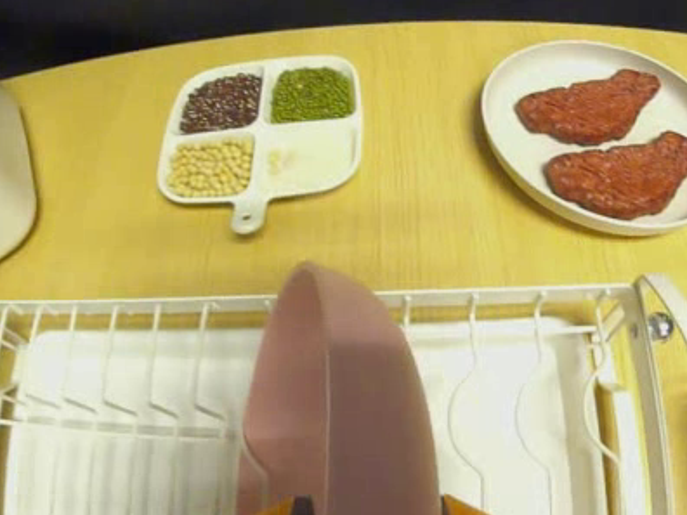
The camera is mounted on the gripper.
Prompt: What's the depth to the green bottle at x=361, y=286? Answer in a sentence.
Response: I'd need a view that shows the green bottle, and this one doesn't.

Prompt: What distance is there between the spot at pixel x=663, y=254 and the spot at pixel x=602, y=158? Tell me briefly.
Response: approx 0.089 m

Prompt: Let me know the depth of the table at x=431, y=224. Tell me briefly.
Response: Estimated at 0.376 m.

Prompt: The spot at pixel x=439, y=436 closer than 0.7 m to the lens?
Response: Yes.

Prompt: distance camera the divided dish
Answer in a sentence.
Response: The camera is 0.400 m from the divided dish.

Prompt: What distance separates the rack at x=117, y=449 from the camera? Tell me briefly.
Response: Roughly 0.307 m from the viewpoint.

